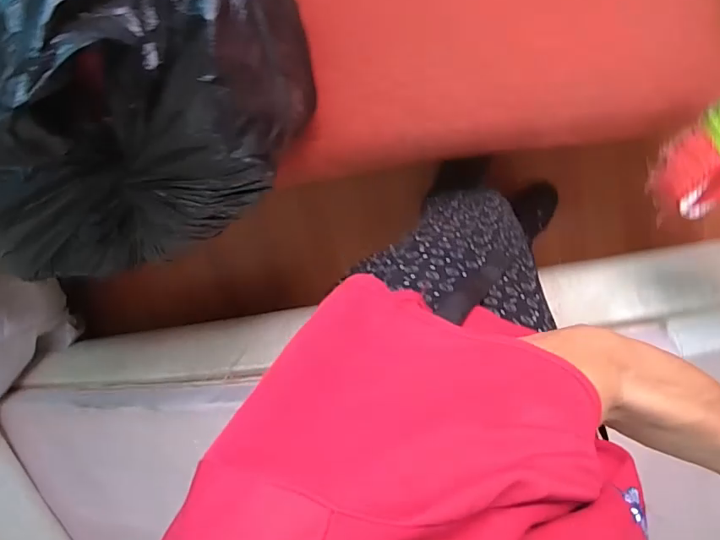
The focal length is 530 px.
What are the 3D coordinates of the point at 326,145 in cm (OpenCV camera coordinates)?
(-5.5, -19.6, 81.2)

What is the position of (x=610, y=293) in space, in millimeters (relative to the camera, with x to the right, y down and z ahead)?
(441, 44, 855)

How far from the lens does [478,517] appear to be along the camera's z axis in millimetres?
140

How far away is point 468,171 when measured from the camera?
117.1cm

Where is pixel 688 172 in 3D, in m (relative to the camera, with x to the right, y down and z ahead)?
(0.439, -0.132, 0.598)

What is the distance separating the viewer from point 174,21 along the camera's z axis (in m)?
0.532

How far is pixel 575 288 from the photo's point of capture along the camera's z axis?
913mm

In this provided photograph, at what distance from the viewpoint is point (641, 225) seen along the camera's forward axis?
1.079m

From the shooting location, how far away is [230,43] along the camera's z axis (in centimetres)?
55.3

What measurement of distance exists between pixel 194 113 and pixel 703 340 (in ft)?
2.649

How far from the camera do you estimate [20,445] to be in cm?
123.1

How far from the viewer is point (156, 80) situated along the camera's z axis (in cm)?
55.1

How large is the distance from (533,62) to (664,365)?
50.4 centimetres

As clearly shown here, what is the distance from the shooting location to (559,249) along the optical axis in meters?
1.203
